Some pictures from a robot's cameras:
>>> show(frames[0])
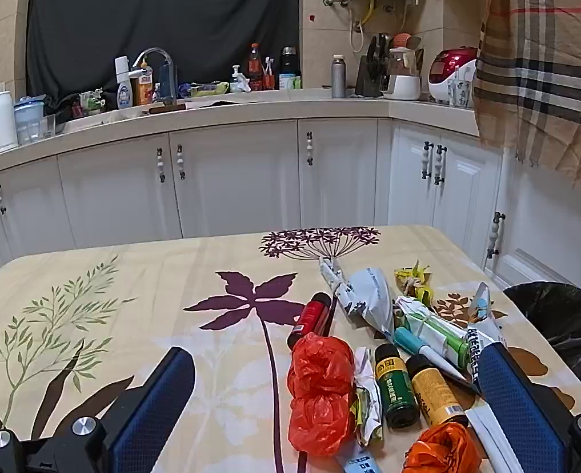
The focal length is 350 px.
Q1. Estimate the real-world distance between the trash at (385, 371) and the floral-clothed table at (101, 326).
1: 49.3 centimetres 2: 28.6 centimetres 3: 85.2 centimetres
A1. 2

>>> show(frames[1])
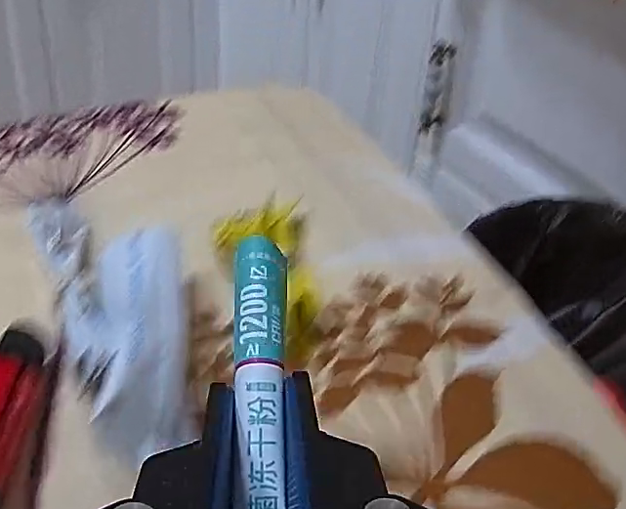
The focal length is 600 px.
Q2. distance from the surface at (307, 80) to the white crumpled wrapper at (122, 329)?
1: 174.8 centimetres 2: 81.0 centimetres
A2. 2

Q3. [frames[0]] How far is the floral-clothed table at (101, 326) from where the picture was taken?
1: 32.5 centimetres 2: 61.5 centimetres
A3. 1

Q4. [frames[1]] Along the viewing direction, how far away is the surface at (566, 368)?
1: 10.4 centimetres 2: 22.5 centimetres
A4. 2

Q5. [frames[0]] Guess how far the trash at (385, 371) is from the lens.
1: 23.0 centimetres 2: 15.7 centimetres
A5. 1

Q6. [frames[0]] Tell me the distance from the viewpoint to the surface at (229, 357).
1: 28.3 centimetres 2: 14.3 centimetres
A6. 1

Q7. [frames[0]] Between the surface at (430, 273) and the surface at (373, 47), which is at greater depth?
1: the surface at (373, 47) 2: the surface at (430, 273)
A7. 1

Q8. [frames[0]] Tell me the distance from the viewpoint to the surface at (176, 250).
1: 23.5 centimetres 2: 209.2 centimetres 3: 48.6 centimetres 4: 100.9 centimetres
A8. 3

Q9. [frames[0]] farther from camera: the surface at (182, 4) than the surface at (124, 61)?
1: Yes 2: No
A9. 1

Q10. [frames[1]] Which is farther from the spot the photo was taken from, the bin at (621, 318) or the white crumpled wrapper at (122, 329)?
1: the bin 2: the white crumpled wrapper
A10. 1

